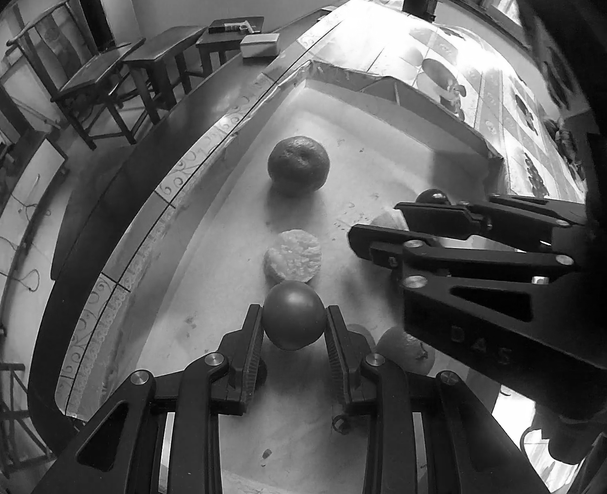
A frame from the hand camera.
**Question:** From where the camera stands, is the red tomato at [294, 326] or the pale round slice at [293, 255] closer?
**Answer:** The red tomato.

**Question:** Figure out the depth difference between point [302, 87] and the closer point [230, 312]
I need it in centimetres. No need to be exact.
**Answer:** 5 cm.

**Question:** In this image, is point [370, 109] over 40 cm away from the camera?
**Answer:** No.

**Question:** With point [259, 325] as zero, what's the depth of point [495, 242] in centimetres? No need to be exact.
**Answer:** 5 cm.

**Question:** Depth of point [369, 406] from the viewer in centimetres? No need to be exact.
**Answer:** 6 cm.

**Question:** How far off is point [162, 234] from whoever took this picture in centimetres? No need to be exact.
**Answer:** 10 cm.

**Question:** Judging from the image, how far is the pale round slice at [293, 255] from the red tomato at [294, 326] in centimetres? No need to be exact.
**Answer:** 4 cm.

